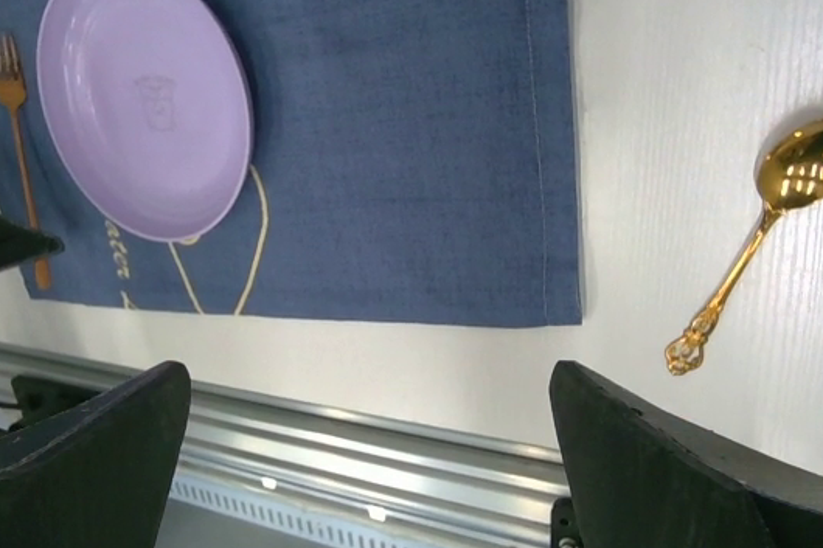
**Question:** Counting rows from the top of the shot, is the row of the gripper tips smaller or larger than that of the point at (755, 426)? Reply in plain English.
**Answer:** The row number is smaller for the gripper tips.

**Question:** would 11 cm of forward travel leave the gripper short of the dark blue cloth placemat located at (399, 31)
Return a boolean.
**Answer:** true

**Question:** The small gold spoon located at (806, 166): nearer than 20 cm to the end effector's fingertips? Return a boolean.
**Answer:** false

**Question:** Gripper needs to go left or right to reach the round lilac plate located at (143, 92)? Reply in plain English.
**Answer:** Compared with the jaws, the round lilac plate located at (143, 92) is off to the left.

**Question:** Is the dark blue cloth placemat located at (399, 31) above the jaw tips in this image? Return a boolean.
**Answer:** True.

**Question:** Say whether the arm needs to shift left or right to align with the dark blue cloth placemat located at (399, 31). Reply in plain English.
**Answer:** For alignment with the dark blue cloth placemat located at (399, 31), the direction of travel is right.

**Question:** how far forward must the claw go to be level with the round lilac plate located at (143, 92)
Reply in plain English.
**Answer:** In the pointing direction, the distance still to close between the jaws and the round lilac plate located at (143, 92) is 32.5 cm.

